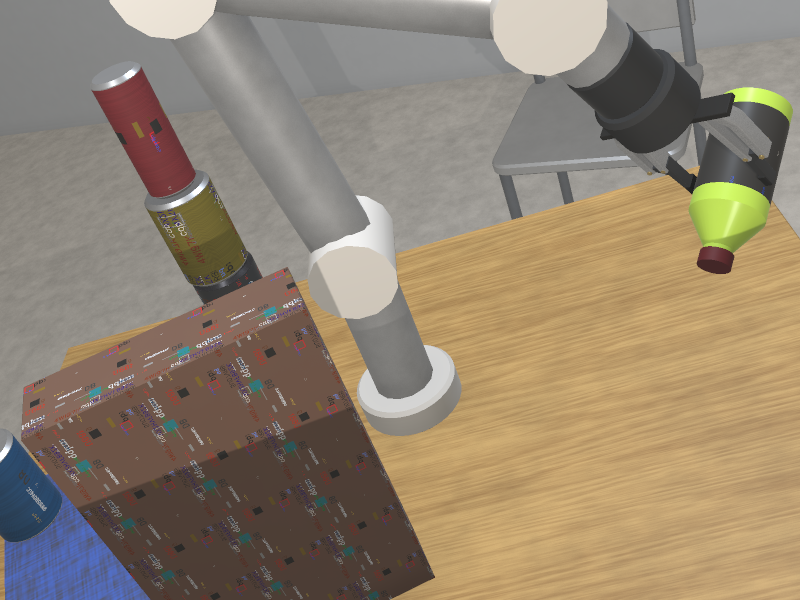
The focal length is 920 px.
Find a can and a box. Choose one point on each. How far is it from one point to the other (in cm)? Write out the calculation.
Can: at (199, 232), depth ≈ 96.3 cm
Box: at (227, 458), depth ≈ 66.1 cm
Offset across the image ≈ 20.4 cm
Depth offset = 96.3 - 66.1 = 30.2 cm
Total distance = sqrt(offset across the image^2 + depth offset^2) = sqrt(20.4^2 + 30.2^2) = 36.4 cm
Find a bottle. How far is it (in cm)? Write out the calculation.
Pixel: (735, 184)
Opposite edges: (699, 171), (773, 190)
Size in pixels = sqrt((773 - 699)^2 + (190 - 171)^2) = 76 px
Actual size ≈ 6.6 cm
Depth = focal length * actual size / size in pixels = 920 * 6.6 / 76 = 79.9 cm
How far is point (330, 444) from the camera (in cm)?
68.4
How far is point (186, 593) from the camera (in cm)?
71.6
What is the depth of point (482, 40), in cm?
350.3
